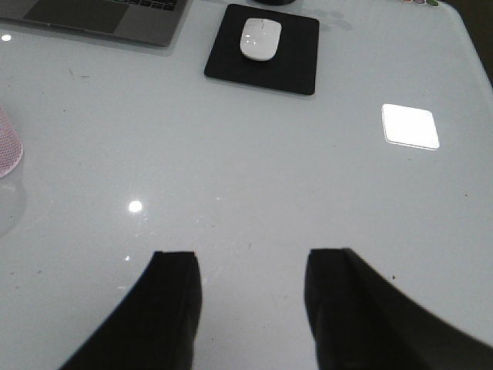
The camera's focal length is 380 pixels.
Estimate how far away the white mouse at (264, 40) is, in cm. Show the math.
Real span: about 5.6 cm
Edge pixels: (242, 35), (277, 43)
Apparent span = sqrt((277 - 242)^2 + (43 - 35)^2) = 36 px
Depth = focal length * real span / apparent span = 380 * 5.6 / 36 = 59.1 cm
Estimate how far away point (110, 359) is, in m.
0.07
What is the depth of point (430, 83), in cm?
59.9
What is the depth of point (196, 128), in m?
0.49
